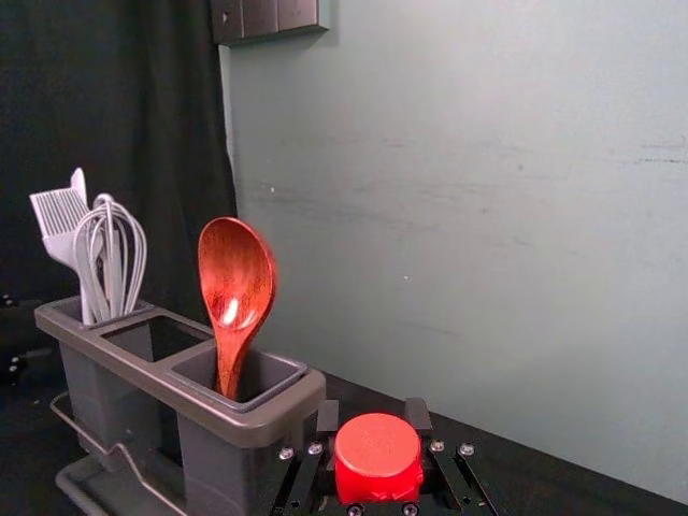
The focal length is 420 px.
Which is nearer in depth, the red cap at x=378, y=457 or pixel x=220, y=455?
red cap at x=378, y=457

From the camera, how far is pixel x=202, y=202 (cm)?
94.0

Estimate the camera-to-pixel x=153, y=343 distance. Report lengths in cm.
30.4

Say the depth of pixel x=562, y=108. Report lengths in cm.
59.4

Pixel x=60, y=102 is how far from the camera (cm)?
74.8

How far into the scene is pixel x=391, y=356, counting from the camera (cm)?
87.1

